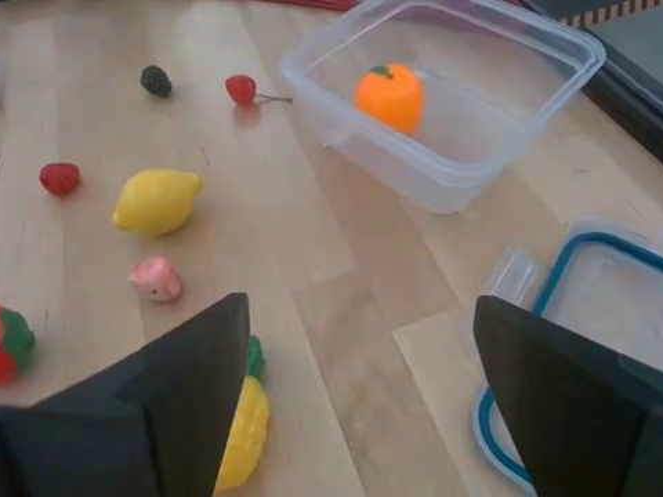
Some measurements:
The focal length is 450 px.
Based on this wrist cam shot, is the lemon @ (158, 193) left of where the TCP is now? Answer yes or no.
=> Yes.
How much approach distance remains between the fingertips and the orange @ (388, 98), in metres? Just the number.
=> 0.238
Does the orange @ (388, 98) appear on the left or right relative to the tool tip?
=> right
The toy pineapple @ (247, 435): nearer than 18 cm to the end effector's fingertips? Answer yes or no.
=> Yes.
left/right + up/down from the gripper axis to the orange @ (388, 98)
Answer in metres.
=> right 0.034; up 0.041
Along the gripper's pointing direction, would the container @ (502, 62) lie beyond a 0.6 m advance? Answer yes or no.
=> No.
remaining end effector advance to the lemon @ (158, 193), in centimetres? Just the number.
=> 18.7
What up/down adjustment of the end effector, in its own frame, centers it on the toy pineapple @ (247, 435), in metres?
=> down 0.100
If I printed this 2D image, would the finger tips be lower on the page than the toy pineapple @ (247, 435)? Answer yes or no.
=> No.
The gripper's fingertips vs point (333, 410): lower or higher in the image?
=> Higher.
